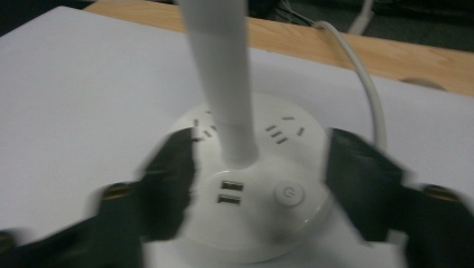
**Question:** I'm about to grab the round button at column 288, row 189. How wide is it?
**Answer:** 1.5 centimetres

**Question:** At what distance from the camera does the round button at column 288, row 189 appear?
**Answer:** 13.5 centimetres

